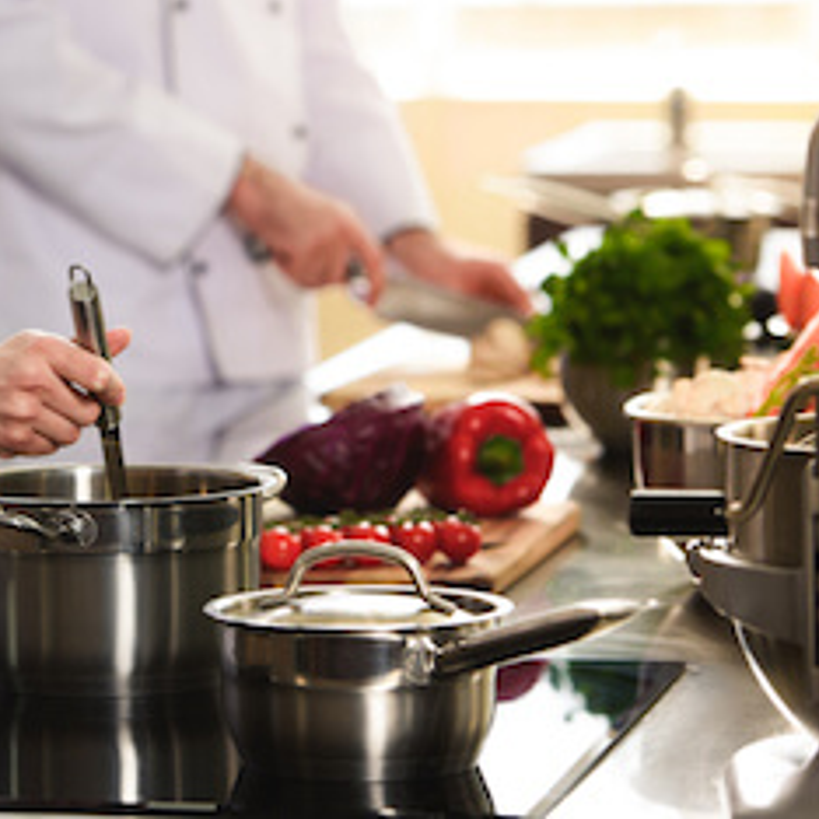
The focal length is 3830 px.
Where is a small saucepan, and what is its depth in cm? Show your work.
Pixel: (376, 670)
Endpoints: (225, 687), (638, 610)
Size in pixels = sqrt((638 - 225)**2 + (687 - 610)**2) = 420 px
True size ~ 22.6 cm
Distance from the camera = focal length * true size / size in pixels = 3830 * 22.6 / 420 = 206.1 cm
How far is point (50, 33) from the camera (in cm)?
367.7
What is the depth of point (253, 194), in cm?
372.0
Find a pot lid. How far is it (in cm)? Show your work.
Pixel: (358, 600)
Endpoints: (208, 607), (505, 600)
Size in pixels = sqrt((505 - 208)**2 + (607 - 600)**2) = 297 px
True size ~ 16.3 cm
Distance from the camera = focal length * true size / size in pixels = 3830 * 16.3 / 297 = 210.2 cm
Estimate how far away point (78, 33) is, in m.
3.821
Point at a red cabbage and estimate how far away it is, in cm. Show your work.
Pixel: (355, 456)
Endpoints: (285, 488), (425, 425)
Size in pixels = sqrt((425 - 285)**2 + (488 - 425)**2) = 154 px
True size ~ 11.2 cm
Distance from the camera = focal length * true size / size in pixels = 3830 * 11.2 / 154 = 278.5 cm
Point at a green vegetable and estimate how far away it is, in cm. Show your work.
Pixel: (645, 302)
Endpoints: (530, 323), (743, 285)
Size in pixels = sqrt((743 - 530)**2 + (323 - 285)**2) = 216 px
True size ~ 17.7 cm
Distance from the camera = focal length * true size / size in pixels = 3830 * 17.7 / 216 = 313.8 cm
